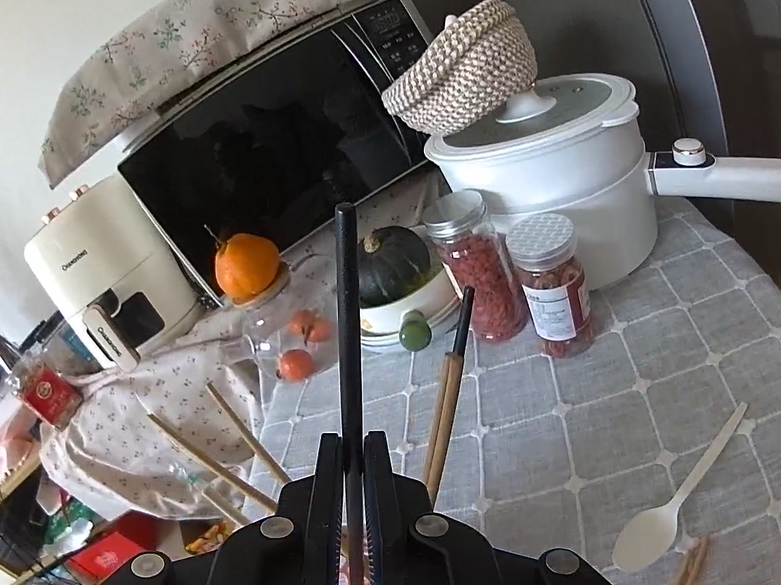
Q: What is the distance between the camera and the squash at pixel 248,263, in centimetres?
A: 45.0cm
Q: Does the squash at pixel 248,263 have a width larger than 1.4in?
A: yes
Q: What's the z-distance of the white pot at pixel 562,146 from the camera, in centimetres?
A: 27.9cm
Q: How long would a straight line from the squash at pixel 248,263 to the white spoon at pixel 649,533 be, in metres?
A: 0.448m
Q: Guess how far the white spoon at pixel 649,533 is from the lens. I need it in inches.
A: 7.9in
